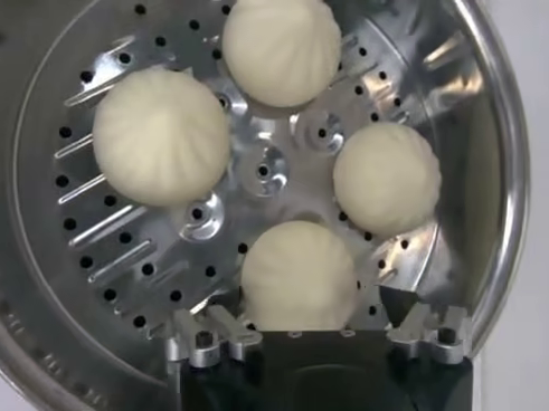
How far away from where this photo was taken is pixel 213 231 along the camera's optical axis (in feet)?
0.74

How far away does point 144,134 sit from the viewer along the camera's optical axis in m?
0.18

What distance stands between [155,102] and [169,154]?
0.086ft

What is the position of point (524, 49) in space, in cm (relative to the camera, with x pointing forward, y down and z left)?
(36.6, -16.1, -25.8)

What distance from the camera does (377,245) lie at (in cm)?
24.8

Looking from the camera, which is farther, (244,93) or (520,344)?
(520,344)

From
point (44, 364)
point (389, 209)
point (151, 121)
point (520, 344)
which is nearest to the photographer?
point (44, 364)

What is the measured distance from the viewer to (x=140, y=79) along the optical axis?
0.631 ft

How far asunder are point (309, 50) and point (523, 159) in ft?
0.45

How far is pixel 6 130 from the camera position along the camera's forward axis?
18.8cm

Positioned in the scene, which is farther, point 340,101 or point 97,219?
point 340,101

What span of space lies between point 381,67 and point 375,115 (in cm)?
3.3

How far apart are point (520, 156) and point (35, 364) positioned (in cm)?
25.7

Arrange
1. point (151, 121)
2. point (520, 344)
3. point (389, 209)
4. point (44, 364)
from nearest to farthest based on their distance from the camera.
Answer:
point (44, 364) → point (151, 121) → point (389, 209) → point (520, 344)

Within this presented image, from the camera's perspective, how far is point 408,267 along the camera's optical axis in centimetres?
25.2

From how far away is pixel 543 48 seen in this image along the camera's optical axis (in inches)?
14.34

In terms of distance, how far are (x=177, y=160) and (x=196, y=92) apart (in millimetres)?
38

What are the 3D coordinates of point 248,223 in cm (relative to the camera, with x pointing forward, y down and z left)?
(23.1, 1.1, 1.6)

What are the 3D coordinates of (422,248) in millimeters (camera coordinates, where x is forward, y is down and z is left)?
(254, 30, -104)

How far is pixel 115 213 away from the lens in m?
0.21

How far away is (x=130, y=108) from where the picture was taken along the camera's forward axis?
18.6cm

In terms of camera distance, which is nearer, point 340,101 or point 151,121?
point 151,121

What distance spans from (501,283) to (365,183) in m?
0.10
